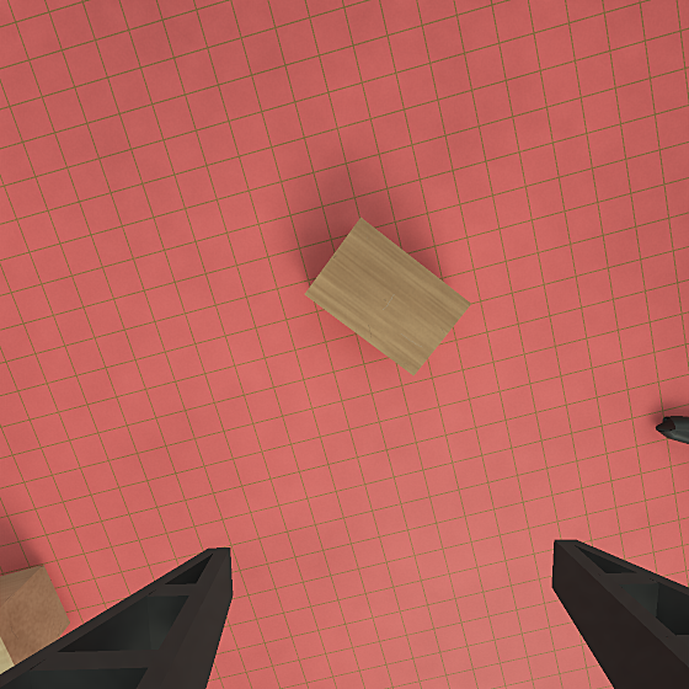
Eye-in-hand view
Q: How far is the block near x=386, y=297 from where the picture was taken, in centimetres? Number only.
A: 13.3
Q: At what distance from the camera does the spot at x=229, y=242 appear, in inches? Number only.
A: 6.0
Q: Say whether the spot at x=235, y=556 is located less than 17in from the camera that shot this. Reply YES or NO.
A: YES
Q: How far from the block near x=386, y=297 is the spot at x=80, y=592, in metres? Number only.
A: 0.172
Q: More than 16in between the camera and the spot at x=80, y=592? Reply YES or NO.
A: NO
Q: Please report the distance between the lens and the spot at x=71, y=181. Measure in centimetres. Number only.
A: 14.9
